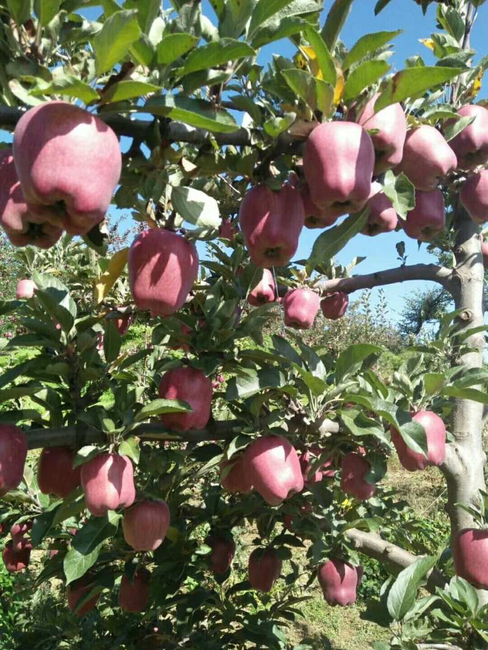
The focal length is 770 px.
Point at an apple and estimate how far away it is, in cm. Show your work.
Position in the image: (66, 165)
Edge pixels: (48, 101), (85, 234)
Span in the image = sqrt((85 - 48)^2 + (234 - 101)^2) = 138 px
Actual span: about 9.2 cm
Depth = focal length * actual span / span in the image = 770 * 9.2 / 138 = 51.3 cm
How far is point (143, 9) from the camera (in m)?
0.556
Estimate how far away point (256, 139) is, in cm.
63.9
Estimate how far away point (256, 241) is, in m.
0.669
